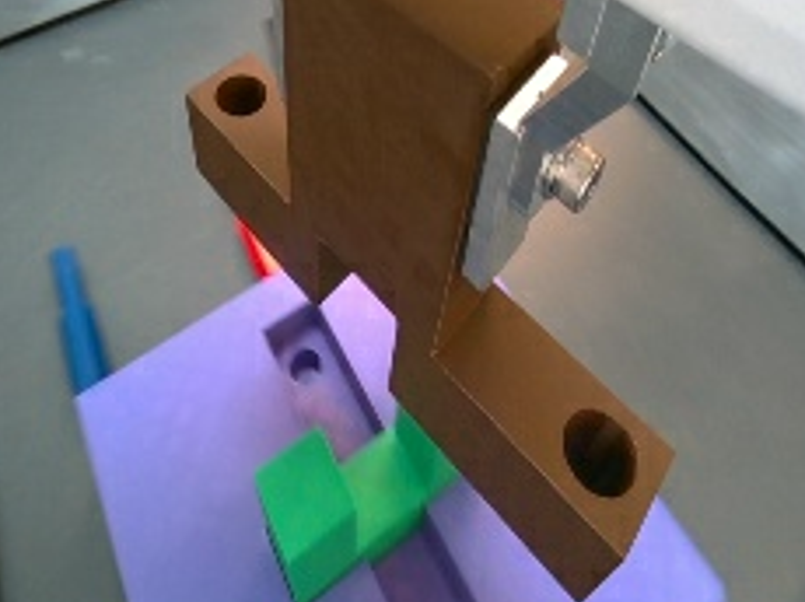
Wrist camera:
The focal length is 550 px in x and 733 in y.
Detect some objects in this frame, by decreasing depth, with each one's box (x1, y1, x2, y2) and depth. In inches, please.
red plastic part: [238, 220, 280, 280], 14.8 in
green plastic block: [343, 430, 424, 564], 10.1 in
green plastic block: [396, 406, 458, 504], 9.6 in

